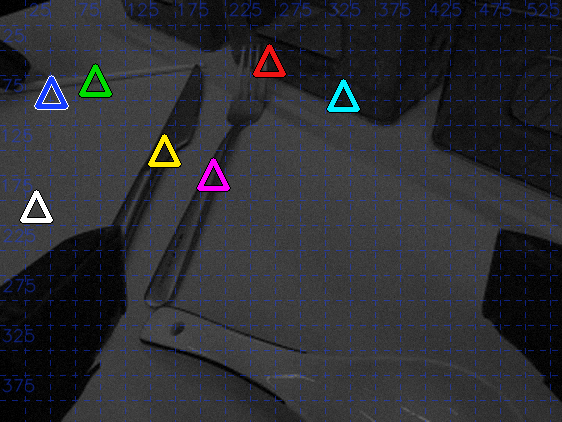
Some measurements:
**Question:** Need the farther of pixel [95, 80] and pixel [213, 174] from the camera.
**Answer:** pixel [95, 80]

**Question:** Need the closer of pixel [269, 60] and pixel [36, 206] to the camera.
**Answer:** pixel [36, 206]

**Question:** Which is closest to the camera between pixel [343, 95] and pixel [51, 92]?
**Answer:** pixel [343, 95]

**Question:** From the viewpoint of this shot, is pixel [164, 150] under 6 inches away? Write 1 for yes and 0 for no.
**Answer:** 0

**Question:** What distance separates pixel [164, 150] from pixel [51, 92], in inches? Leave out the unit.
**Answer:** 6.0

